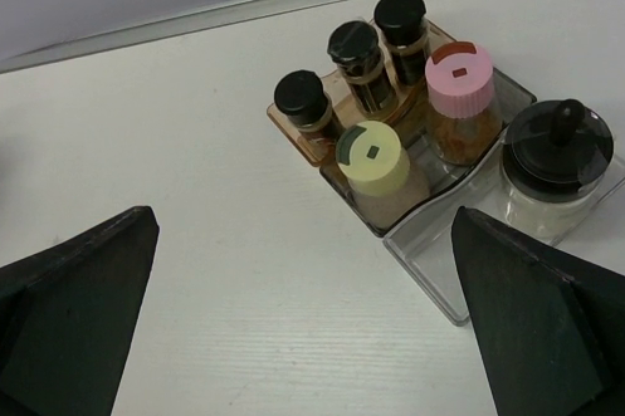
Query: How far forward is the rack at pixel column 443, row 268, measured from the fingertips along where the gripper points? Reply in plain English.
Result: About 10.7 cm.
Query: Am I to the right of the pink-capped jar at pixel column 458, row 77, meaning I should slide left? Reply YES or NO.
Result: NO
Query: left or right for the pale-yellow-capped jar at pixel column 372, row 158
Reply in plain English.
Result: Easy: right.
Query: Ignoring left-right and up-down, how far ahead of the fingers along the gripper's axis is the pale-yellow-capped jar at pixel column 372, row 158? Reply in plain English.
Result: 13.7 cm along the approach axis.
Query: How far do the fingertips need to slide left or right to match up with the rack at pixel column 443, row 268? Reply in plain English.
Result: From here, 11.4 cm right.
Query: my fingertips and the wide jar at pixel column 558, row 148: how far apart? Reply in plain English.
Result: approx 21.6 cm
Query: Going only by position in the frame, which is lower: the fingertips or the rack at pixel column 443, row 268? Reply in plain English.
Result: The rack at pixel column 443, row 268 is lower in the frame.
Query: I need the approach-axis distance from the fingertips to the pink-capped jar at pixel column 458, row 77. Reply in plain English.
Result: 18.3 cm forward.
